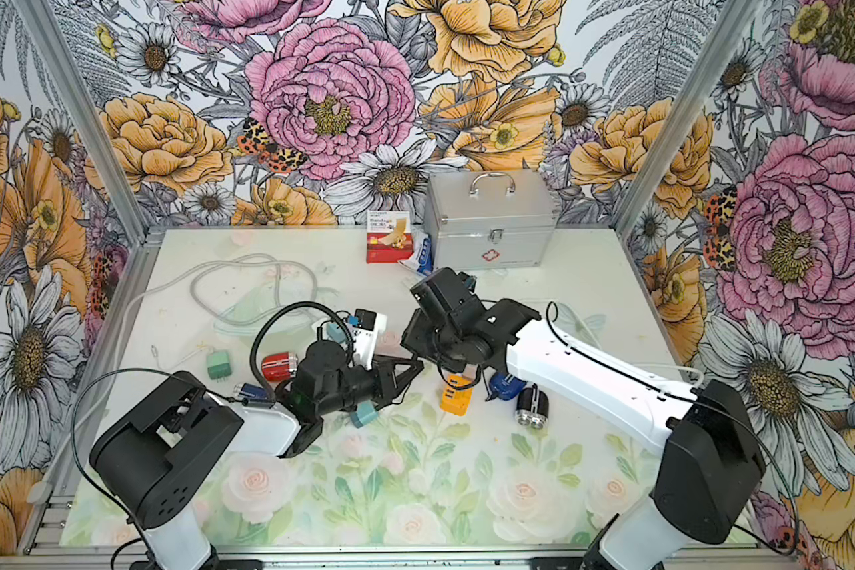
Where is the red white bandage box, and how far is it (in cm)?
(389, 237), 117.5 cm
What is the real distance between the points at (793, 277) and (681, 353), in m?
0.31
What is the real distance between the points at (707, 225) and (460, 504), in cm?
70.6
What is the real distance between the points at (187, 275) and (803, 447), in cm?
116.6
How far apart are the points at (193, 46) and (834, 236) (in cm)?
106.7
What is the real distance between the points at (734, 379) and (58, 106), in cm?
134.0
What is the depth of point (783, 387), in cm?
81.1
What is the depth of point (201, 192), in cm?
119.7
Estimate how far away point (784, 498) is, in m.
0.81
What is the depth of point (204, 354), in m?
1.01
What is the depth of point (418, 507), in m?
0.84
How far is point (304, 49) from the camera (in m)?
0.94
